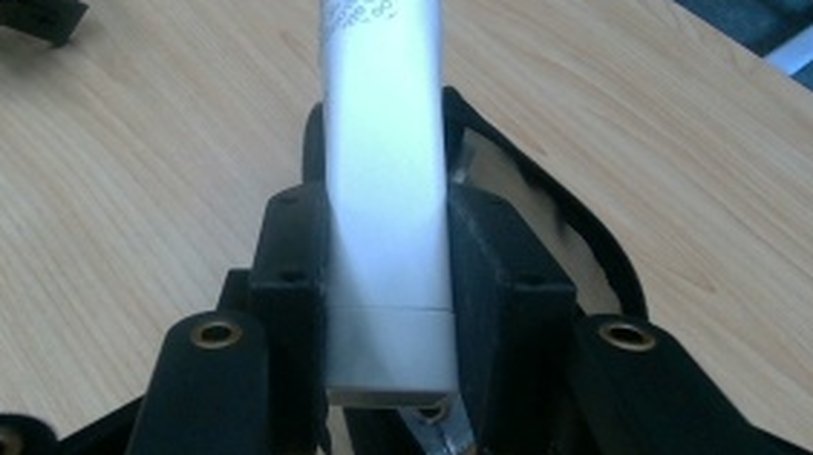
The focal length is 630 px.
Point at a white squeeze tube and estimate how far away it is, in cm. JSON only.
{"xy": [393, 370], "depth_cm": 8.8}
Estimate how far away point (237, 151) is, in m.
0.292
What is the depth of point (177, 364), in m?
0.064
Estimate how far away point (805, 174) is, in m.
0.337
